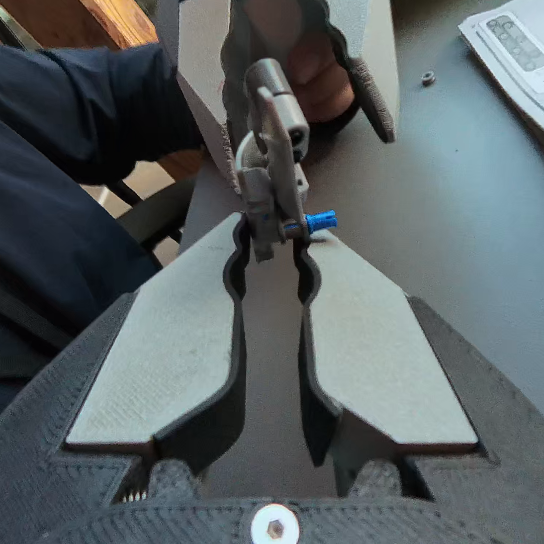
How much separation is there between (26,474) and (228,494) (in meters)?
0.129

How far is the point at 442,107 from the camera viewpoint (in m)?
0.226

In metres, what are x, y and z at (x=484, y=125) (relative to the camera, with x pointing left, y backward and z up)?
(-0.109, -0.203, 0.076)

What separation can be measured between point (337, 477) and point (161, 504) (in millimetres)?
111

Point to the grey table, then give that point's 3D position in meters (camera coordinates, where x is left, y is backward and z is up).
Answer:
(494, 295), at (-0.086, -0.156, -0.009)

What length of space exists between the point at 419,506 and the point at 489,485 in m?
0.014

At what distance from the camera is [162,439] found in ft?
0.214

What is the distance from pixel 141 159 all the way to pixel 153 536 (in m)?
0.428

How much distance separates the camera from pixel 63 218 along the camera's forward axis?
31.4 centimetres

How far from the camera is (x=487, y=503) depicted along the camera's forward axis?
5.8 centimetres

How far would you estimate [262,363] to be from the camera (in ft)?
0.651

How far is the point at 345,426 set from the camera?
0.227 feet

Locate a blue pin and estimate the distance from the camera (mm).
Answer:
(318, 220), 118 mm

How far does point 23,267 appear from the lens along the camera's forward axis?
27.2 centimetres

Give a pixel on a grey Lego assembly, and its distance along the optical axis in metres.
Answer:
(274, 171), 0.100 metres

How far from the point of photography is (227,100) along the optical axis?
139 mm

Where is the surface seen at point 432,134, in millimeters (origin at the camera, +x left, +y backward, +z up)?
(-89, -219, 77)
